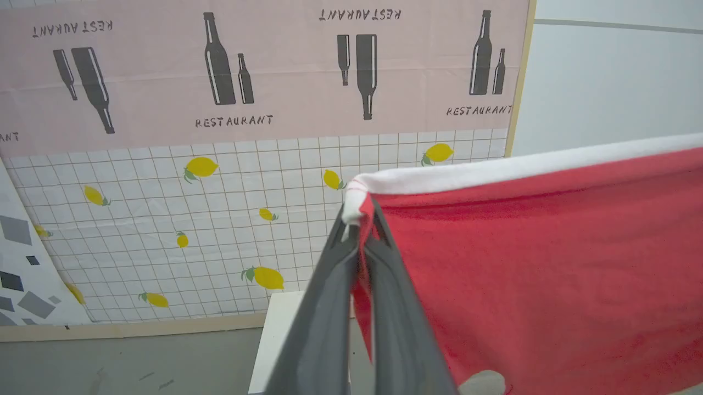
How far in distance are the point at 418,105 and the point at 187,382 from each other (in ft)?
3.10

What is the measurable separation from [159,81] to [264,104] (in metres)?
0.22

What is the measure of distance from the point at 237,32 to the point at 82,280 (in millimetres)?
796

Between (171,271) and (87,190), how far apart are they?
28.8 cm

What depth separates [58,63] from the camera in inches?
20.21

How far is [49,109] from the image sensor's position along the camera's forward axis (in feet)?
1.78

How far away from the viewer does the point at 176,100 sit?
0.57 meters

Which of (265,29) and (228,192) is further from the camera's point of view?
(228,192)

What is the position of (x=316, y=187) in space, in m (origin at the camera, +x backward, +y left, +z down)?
(-0.683, 0.085, 0.000)

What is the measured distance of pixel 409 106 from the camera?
2.078 feet

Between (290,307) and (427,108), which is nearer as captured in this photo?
(427,108)

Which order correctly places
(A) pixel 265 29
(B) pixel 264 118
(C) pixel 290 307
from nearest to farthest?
(A) pixel 265 29
(B) pixel 264 118
(C) pixel 290 307

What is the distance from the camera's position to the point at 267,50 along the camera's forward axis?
55.6cm

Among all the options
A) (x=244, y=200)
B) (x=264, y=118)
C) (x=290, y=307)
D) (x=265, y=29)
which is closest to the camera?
(x=265, y=29)

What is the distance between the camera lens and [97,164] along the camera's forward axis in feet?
1.97

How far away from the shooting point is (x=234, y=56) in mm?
552

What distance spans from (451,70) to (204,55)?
1.763 ft

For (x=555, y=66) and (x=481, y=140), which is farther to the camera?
(x=555, y=66)

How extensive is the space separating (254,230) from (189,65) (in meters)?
0.41

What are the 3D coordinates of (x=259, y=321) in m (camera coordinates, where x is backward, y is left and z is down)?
(-0.836, 0.283, 0.424)

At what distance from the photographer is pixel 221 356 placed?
763mm

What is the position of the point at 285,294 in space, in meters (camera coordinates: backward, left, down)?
(-0.802, 0.192, 0.323)

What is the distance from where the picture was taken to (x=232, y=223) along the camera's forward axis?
696 millimetres
